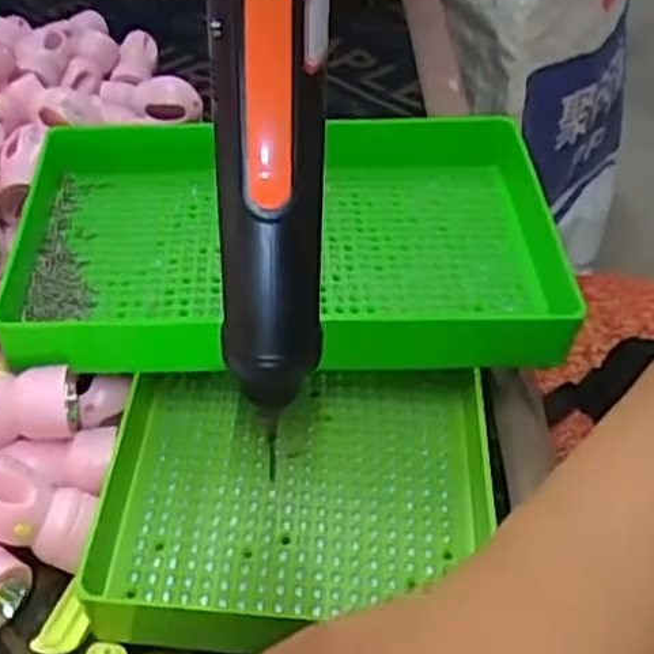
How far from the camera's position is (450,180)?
48.5 cm

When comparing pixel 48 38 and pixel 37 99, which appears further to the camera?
pixel 48 38

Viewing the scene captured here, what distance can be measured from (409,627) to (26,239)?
0.878ft

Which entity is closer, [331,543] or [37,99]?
[331,543]

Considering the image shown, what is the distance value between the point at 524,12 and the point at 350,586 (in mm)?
785

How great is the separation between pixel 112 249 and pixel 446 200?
0.174m

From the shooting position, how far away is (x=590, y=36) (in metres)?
1.059

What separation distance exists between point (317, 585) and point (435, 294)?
0.476 ft

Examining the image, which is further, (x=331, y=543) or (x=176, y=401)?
(x=176, y=401)

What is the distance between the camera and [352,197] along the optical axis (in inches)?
18.49

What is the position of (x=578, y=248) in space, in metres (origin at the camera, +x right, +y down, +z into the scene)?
(0.333, -0.106, 1.233)

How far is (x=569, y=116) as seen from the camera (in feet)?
3.562

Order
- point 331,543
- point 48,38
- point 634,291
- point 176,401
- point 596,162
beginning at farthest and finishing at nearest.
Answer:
point 596,162, point 634,291, point 48,38, point 176,401, point 331,543

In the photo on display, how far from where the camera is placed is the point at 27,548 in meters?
0.348

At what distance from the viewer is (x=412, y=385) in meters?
0.422

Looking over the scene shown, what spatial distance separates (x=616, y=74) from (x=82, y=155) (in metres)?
0.881

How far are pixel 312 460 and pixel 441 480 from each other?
55 mm

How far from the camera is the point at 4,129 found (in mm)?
517

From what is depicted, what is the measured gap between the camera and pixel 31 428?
1.205 feet

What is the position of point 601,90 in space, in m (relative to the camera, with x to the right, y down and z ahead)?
(0.334, -0.289, 1.121)

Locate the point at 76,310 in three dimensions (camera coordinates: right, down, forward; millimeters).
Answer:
(-114, -7, 406)

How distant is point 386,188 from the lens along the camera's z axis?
0.480 m

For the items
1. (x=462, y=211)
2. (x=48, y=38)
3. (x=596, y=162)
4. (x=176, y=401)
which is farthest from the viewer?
(x=596, y=162)
